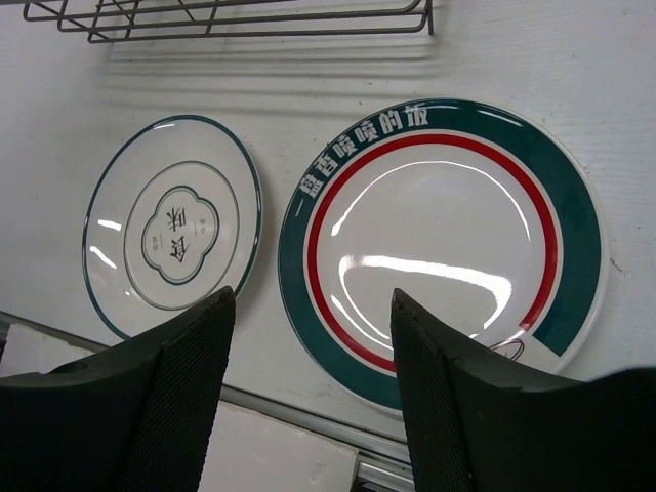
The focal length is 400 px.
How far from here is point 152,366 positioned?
0.08m

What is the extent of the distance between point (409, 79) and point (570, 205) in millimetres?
142

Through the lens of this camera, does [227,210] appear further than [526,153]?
Yes

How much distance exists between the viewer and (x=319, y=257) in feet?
0.94

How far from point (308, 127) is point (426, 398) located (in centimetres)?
26.4

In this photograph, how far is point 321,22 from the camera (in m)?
0.33

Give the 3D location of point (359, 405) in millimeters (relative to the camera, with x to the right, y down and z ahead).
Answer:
(21, 104, 271)

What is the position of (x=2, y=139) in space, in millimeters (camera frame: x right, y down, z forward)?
(-413, -142, 503)

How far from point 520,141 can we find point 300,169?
157mm

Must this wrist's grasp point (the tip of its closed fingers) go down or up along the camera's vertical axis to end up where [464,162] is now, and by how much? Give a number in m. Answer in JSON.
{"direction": "up", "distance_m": 0.074}

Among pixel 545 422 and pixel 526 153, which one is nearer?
pixel 545 422

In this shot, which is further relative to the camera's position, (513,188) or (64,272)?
(64,272)

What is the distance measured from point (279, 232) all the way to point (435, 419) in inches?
9.53

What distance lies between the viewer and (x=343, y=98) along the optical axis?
309 mm

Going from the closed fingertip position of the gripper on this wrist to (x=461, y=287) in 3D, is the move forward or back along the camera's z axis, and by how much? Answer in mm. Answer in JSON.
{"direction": "forward", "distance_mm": 101}

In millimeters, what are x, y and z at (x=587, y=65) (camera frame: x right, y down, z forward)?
(159, -115, 243)

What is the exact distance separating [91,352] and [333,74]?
1.105ft

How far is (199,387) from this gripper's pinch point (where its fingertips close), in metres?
0.05

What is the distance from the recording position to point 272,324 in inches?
12.08

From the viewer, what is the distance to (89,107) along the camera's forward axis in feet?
1.44

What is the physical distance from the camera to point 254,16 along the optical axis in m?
0.36

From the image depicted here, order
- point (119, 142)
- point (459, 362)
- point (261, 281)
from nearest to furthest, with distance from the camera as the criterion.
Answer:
1. point (459, 362)
2. point (261, 281)
3. point (119, 142)

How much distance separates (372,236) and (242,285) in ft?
0.34

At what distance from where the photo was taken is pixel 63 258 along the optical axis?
1.381 feet

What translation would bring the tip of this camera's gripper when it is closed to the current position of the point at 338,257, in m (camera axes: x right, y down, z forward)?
(0.014, -0.013, 0.139)

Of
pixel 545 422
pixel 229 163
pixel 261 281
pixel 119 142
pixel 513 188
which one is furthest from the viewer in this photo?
pixel 119 142

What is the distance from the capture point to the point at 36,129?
18.73 inches
